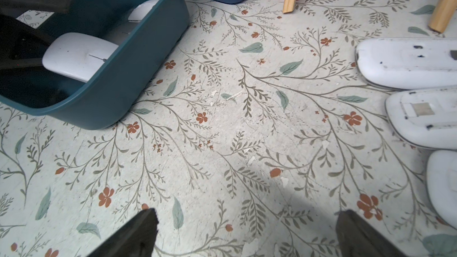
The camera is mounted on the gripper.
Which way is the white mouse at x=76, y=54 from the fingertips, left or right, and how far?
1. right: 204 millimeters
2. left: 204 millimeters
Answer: 2.
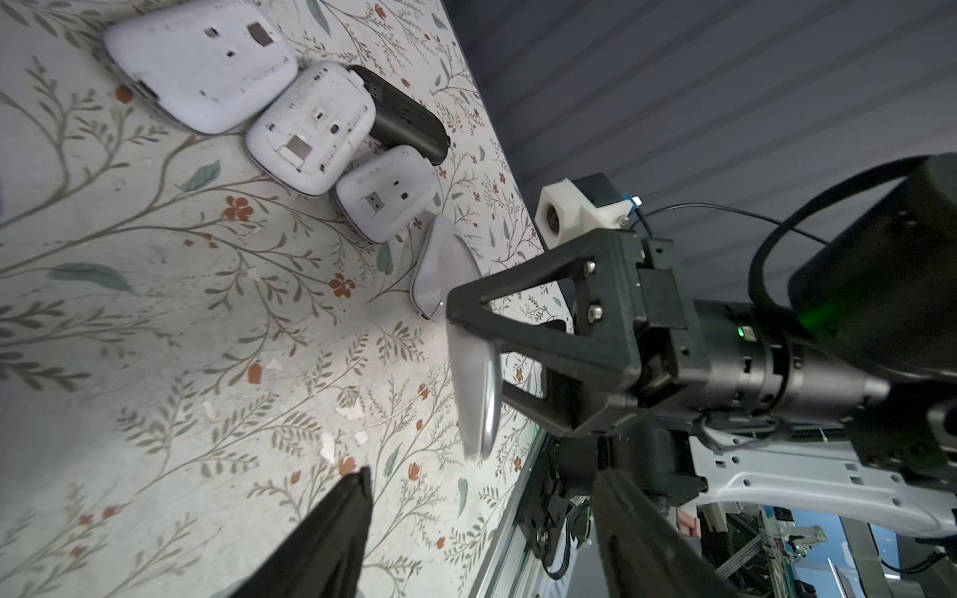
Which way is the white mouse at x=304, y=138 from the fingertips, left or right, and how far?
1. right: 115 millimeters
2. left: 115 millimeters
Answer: 2.
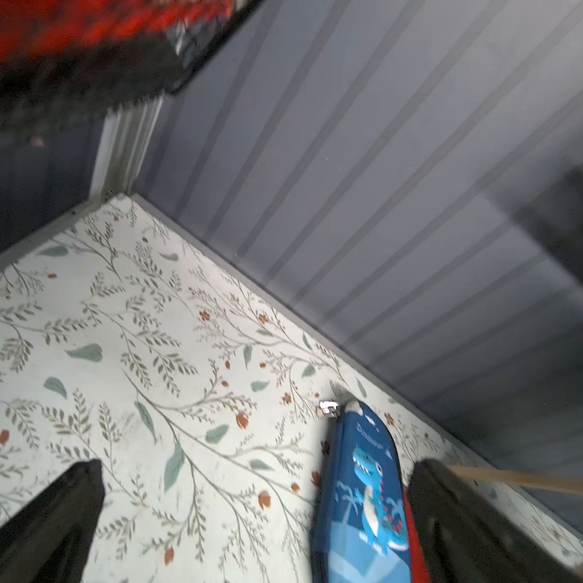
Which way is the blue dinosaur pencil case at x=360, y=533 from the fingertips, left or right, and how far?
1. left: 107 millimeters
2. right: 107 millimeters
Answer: 2.
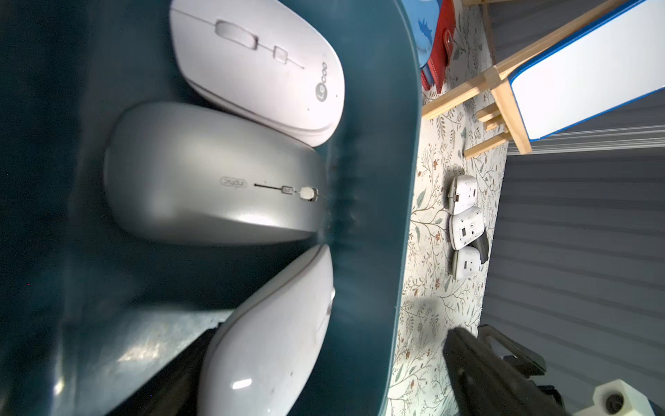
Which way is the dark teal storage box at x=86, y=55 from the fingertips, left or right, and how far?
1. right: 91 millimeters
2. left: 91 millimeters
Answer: 2.
